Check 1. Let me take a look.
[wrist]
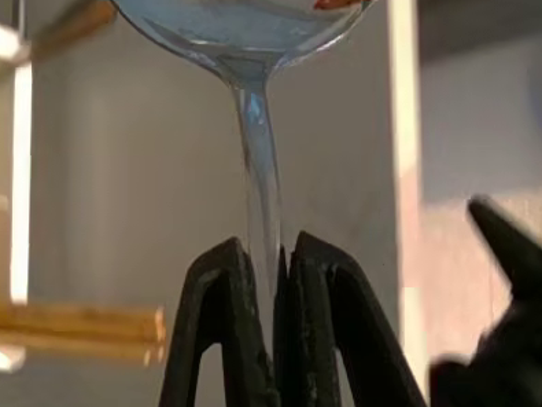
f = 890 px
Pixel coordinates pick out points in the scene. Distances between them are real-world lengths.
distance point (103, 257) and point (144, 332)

6.6 centimeters

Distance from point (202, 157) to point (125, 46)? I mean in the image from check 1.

8.0 centimeters

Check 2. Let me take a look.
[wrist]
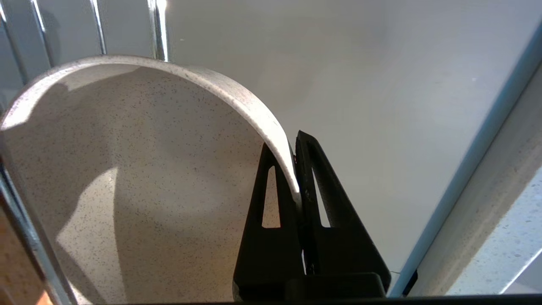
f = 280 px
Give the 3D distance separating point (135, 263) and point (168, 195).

4.6 centimeters

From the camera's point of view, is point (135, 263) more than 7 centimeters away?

yep

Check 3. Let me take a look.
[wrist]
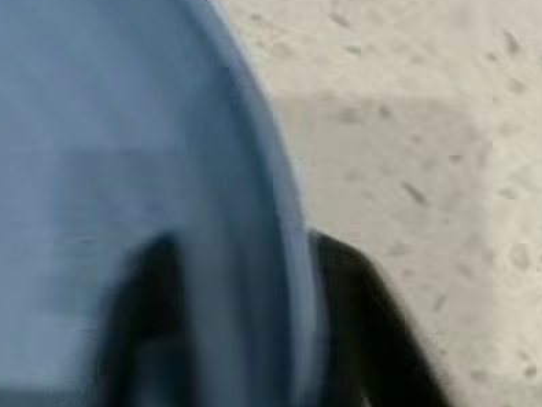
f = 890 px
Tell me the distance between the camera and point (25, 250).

13.7 centimeters

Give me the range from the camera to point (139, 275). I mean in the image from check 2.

17.0 centimeters

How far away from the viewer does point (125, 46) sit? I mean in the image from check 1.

43.8 centimeters

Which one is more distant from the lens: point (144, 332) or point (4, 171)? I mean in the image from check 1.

point (4, 171)

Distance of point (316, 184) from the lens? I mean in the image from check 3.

15.1 centimeters

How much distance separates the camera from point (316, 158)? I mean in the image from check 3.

15.4 centimeters

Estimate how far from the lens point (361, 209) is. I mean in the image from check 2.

26.9 centimeters

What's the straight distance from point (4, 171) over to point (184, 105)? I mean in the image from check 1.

11.0 centimeters

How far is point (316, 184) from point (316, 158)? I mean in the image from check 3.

0.5 centimeters

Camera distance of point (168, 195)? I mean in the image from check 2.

17.8 centimeters

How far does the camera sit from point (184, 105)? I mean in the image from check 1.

41.0 centimeters

